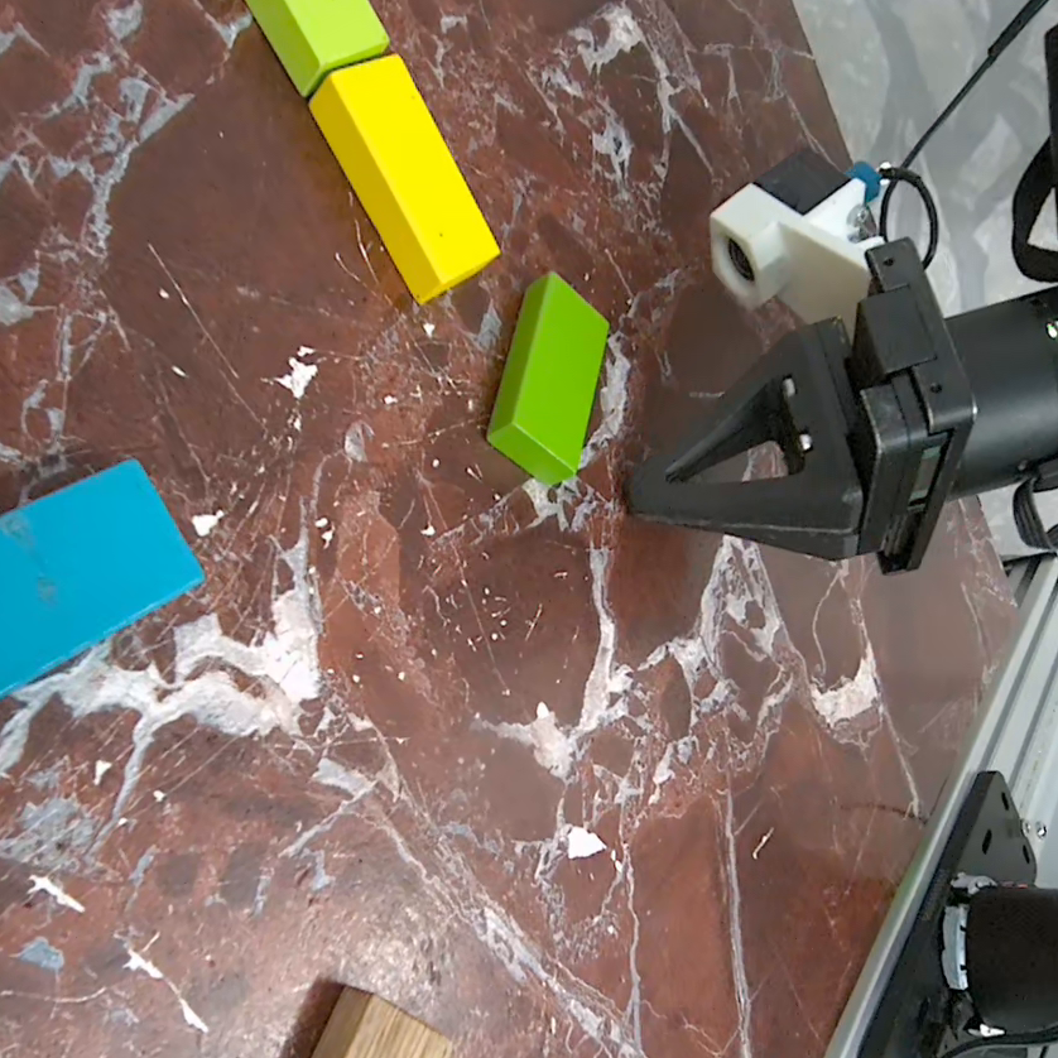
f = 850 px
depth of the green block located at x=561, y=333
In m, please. 0.288 m
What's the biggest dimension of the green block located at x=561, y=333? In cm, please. 6.4 cm
